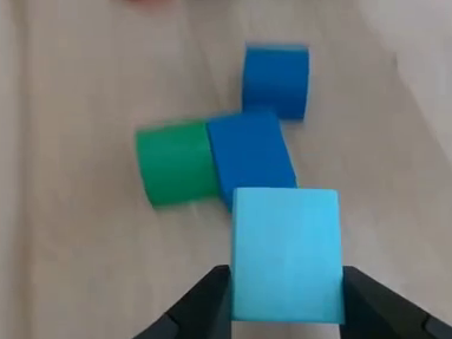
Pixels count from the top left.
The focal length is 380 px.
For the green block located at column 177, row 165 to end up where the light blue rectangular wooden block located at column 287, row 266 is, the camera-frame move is 39 millimetres to the right, 33 millimetres down and 56 millimetres back.
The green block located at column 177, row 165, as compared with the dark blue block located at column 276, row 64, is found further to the left in the image.
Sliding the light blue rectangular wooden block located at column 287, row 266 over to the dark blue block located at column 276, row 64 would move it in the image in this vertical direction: up.
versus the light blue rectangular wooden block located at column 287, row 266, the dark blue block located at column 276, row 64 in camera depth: farther
